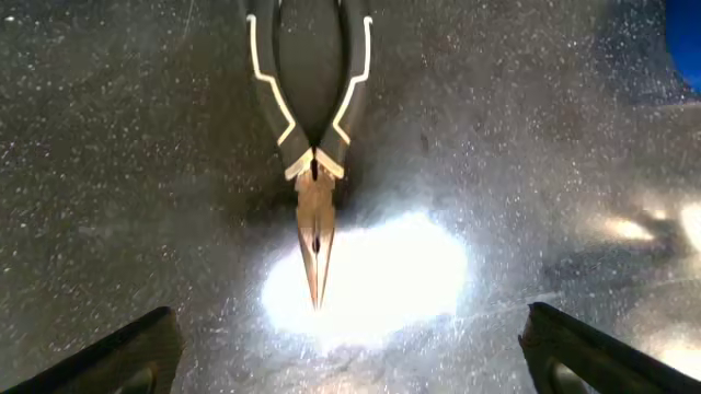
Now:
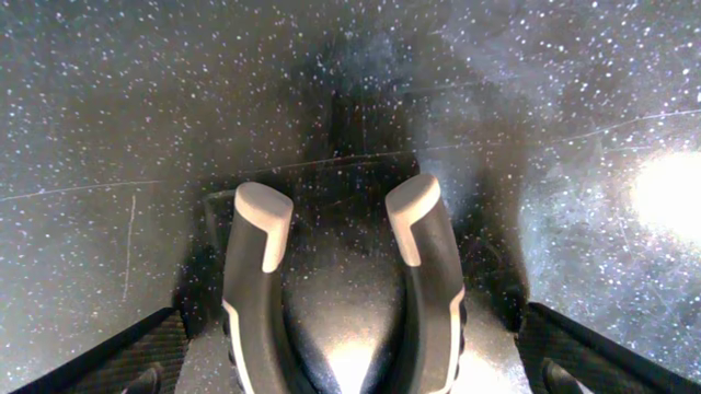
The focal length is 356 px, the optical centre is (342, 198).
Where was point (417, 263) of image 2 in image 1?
out of view
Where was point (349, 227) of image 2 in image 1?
out of view
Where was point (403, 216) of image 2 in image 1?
out of view
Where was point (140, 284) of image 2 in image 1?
[200, 21]
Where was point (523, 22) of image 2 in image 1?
out of view
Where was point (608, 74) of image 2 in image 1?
out of view
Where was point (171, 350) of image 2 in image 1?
on the gripper
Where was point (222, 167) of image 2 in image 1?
out of view
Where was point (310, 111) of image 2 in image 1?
out of view
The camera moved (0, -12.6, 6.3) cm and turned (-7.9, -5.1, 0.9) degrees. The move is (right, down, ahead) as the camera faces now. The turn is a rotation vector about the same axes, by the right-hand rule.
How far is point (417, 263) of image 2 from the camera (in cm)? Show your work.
Same point in image 1: out of view, so can't triangulate
Depth by eye ≈ 7.6 cm
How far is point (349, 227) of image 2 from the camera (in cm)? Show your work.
Same point in image 1: out of view, so can't triangulate
Depth by eye ≈ 9.0 cm
